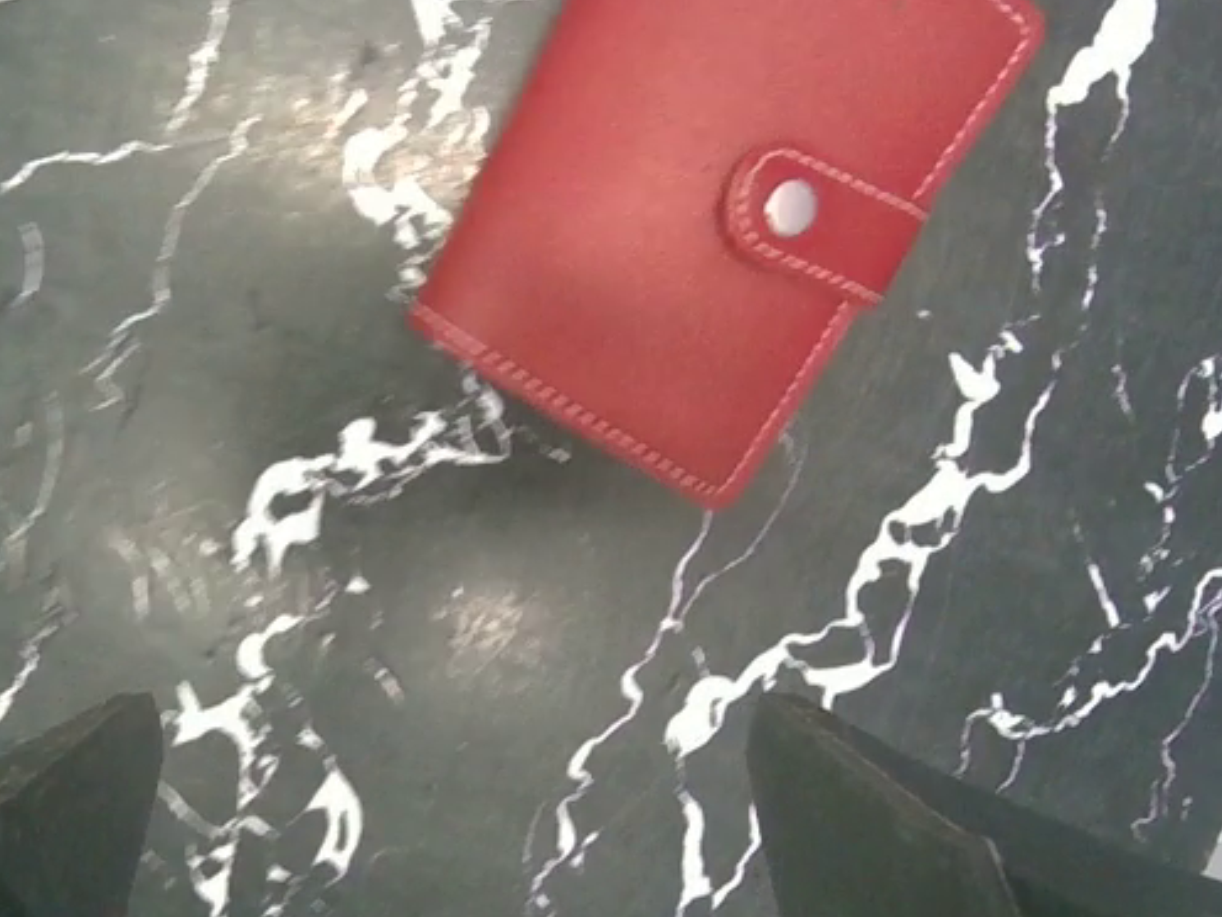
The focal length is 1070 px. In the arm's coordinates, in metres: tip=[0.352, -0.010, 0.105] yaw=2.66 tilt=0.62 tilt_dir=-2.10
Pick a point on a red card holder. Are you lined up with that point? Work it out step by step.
Red card holder: at (750, 117)
Going straight down, the gripper lands at: (408, 556)
Offset right in the image ≈ 0.062 m
Offset up in the image ≈ 0.087 m
Image right, in the arm's axes = (cos(yaw), sin(yaw)) = (cos(2.66), sin(2.66)) = (-0.886, 0.463)
Image up, in the arm's axes = (-sin(yaw), cos(yaw)) = (-0.463, -0.886)
Move = offset right × image right + offset up × image up = 0.062 × (-0.886, 0.463) + 0.087 × (-0.463, -0.886) = (-0.095, -0.048) m
Target = tip + move = (0.352, -0.010) + (-0.095, -0.048) = (0.257, -0.058) m
Length of the move = √((-0.095)² + (-0.048)²) = 0.106 m
Lined up (within 0.02 m)? 0.106 ≥ 0.02, so no
